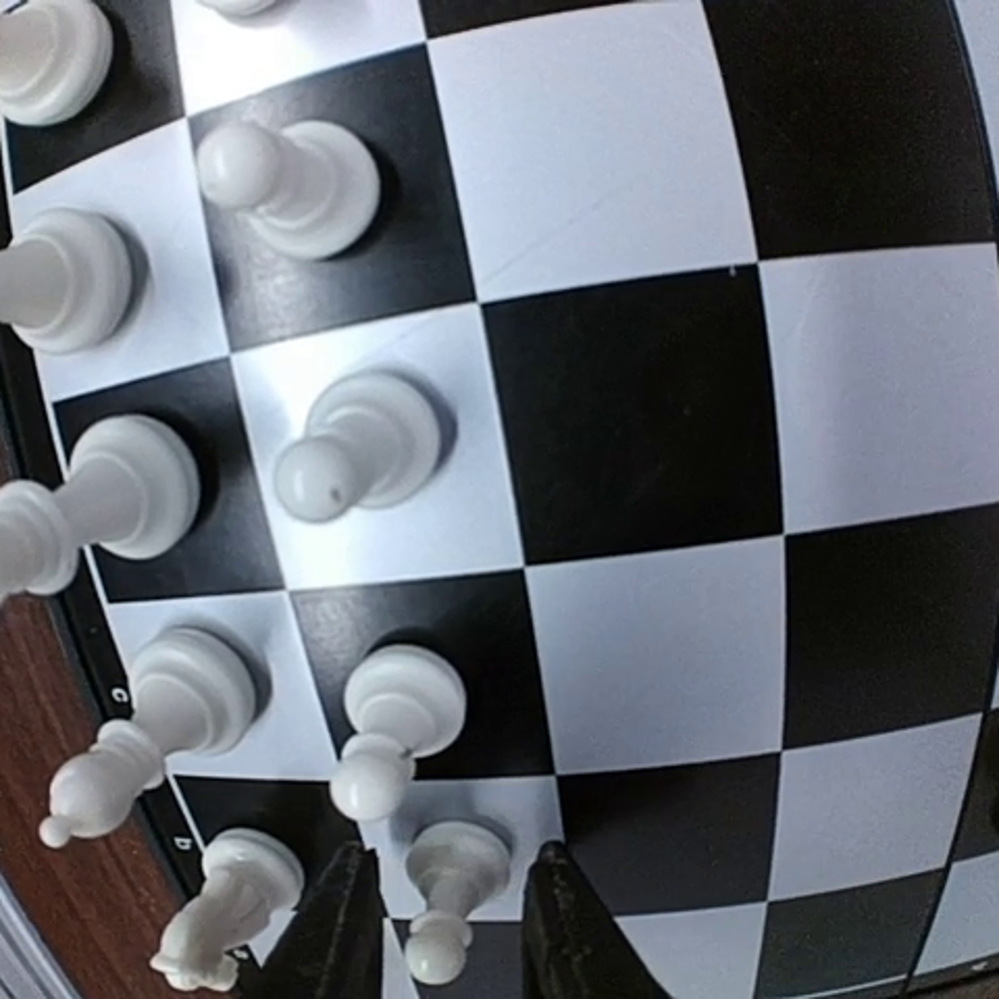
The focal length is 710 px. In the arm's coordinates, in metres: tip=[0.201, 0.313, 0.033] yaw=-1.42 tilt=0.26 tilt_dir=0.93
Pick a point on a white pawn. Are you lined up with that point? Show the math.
White pawn: at (454, 875)
Going straight down, the gripper lands at: (450, 872)
Offset right in the image: about 0.001 m
Offset up in the image: about 0.000 m
Image right, in the arm's axes = (cos(yaw), sin(yaw)) = (cos(-1.42), sin(-1.42)) = (0.150, -0.989)
Image up, in the arm's axes = (-sin(yaw), cos(yaw)) = (0.989, 0.150)
Move = offset right * image right + offset up * image up = 0.001 * (0.150, -0.989) + 0.000 * (0.989, 0.150) = (0.000, -0.001) m
Target = tip + move = (0.201, 0.313) + (0.000, -0.001) = (0.201, 0.312) m
Length of the move = sqrt(0.000^2 + (-0.001)^2) = 0.001 m
Lined up (within 0.02 m)? 0.001 < 0.02, so yes
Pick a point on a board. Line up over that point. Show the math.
Board: at (637, 417)
Going straight down, the gripper lands at: (450, 872)
Offset right in the image: about 0.022 m
Offset up in the image: about 0.064 m
Image right, in the arm's axes = (cos(yaw), sin(yaw)) = (cos(-1.42), sin(-1.42)) = (0.150, -0.989)
Image up, in the arm's axes = (-sin(yaw), cos(yaw)) = (0.989, 0.150)
Move = offset right * image right + offset up * image up = 0.022 * (0.150, -0.989) + 0.064 * (0.989, 0.150) = (0.067, -0.012) m
Target = tip + move = (0.201, 0.313) + (0.067, -0.012) = (0.268, 0.301) m
Length of the move = sqrt(0.067^2 + (-0.012)^2) = 0.068 m
Lined up before the move (within 0.02 m)? 0.068 >= 0.02, so no
